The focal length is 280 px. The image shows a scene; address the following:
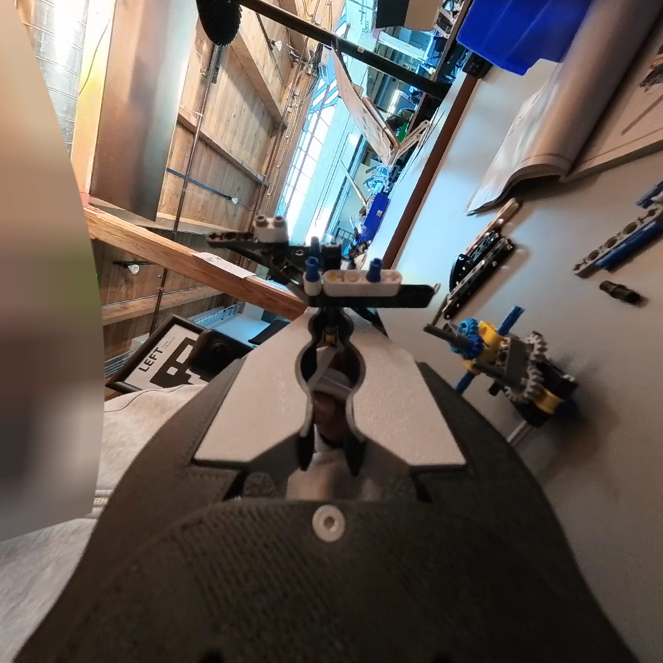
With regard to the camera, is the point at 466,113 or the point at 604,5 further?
the point at 466,113

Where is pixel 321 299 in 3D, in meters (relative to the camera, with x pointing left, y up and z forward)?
(0.004, 0.014, 0.119)

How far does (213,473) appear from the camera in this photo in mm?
62

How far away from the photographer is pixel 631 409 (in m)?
0.099

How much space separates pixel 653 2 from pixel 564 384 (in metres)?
0.221

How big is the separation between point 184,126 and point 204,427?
4.603 m

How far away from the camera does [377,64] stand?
1.342 metres

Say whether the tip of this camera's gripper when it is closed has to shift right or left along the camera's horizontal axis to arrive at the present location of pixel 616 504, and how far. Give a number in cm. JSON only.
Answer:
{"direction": "right", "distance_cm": 9.5}

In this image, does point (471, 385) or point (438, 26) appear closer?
point (471, 385)

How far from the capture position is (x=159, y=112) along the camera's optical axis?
2054mm

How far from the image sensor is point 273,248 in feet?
0.433

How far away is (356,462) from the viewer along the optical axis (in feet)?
0.254

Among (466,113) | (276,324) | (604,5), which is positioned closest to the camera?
(604,5)

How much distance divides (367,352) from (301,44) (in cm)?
680.7

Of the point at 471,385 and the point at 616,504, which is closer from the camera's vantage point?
the point at 616,504

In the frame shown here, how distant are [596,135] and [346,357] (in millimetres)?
210

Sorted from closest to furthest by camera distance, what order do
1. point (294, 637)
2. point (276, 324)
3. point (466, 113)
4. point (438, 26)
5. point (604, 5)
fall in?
1. point (294, 637)
2. point (604, 5)
3. point (466, 113)
4. point (276, 324)
5. point (438, 26)

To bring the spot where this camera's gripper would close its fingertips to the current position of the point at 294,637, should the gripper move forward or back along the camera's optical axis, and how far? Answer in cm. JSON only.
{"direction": "back", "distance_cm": 11.4}

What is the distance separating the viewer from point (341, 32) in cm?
491.1

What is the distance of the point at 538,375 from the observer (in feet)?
0.392

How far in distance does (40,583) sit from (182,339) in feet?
2.156

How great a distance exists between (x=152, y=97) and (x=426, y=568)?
2.920 meters

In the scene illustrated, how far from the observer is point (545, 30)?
225mm

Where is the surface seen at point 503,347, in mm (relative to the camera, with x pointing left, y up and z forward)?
(-83, -8, 134)

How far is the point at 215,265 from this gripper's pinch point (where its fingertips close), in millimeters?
2108

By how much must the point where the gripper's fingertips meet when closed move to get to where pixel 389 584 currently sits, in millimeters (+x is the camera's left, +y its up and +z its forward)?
(-9, -53, -110)

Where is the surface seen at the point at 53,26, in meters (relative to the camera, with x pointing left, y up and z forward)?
(1.412, 1.548, 1.412)
